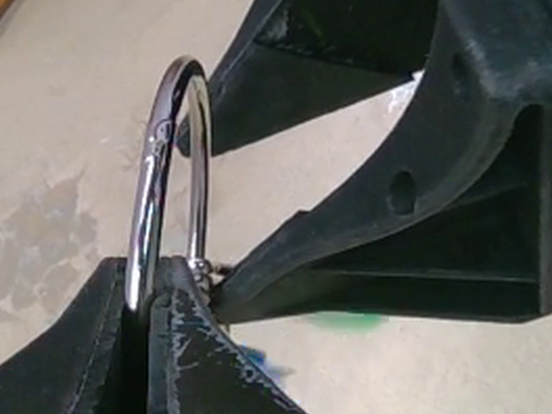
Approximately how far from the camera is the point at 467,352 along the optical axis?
0.401m

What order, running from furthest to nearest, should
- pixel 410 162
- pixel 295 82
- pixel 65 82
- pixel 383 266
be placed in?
pixel 65 82 > pixel 295 82 > pixel 383 266 > pixel 410 162

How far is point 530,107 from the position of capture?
0.123 meters

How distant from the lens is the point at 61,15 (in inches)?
20.86

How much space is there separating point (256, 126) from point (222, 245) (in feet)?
0.739

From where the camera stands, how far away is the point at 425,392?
399mm

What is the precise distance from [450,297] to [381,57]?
0.207ft

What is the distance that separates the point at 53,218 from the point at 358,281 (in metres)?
0.312

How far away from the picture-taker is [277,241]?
0.606 ft

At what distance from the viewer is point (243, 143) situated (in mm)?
232

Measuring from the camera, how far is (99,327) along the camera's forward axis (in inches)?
4.20

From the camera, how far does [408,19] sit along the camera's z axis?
20.4 cm

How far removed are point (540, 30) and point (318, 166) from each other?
0.335 m

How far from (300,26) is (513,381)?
0.254 metres

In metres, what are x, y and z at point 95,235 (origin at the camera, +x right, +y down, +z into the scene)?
(-0.105, 0.016, 0.464)

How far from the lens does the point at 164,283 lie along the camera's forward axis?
0.130m

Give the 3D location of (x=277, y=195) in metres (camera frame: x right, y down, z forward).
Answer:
(0.000, -0.007, 0.450)

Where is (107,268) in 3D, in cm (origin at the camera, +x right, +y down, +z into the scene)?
(-2.8, 1.0, 13.6)

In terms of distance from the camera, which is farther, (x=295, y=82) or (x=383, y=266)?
(x=295, y=82)

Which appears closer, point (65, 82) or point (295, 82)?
point (295, 82)

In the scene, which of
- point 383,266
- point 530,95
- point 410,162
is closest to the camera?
point 530,95

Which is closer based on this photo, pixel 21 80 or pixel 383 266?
pixel 383 266

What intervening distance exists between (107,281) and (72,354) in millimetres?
32
